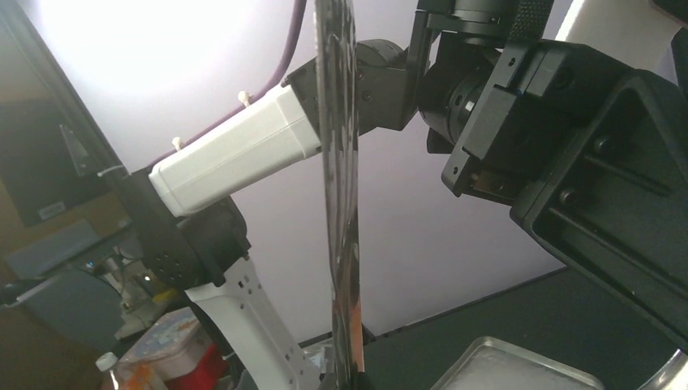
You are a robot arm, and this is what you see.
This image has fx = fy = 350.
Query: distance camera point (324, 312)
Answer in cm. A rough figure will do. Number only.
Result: 77
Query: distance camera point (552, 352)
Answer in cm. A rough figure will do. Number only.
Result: 50
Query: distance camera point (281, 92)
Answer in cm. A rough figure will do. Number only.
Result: 24
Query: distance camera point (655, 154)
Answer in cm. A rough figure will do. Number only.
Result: 11
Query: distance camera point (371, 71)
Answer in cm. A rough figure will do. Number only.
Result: 21
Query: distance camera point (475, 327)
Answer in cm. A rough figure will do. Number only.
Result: 61
